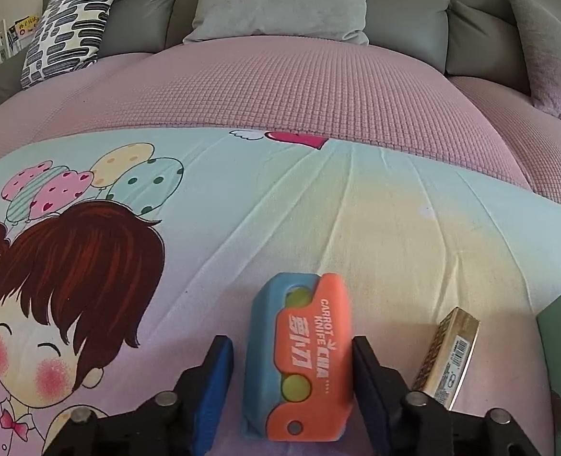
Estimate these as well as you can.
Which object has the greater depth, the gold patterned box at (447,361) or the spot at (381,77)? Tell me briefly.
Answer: My answer is the spot at (381,77).
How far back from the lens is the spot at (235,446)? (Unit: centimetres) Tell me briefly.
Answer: It's roughly 9.1 cm from the lens.
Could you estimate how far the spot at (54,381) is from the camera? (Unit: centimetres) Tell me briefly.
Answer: 10.2 cm, roughly.
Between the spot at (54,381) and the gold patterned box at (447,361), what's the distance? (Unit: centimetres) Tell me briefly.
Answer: Close to 18.7 cm.
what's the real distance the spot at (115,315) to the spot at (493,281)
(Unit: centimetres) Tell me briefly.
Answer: Around 21.2 cm, point to point.
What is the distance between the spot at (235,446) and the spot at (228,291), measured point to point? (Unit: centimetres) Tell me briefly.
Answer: Roughly 7.2 cm in a straight line.
